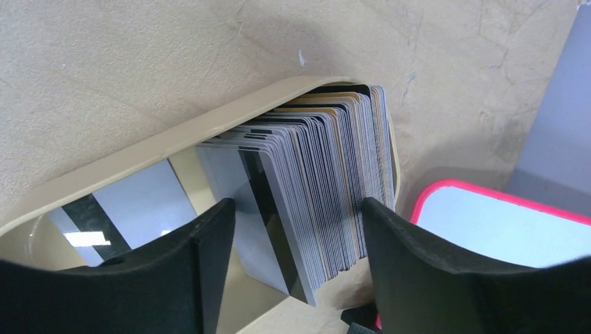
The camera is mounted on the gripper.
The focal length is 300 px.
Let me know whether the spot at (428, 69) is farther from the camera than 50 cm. no
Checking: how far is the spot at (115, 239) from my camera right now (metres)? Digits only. 0.149
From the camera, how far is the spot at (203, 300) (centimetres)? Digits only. 9.8
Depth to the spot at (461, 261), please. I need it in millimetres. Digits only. 71
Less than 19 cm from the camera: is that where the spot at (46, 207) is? yes
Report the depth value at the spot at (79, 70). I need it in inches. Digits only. 4.9
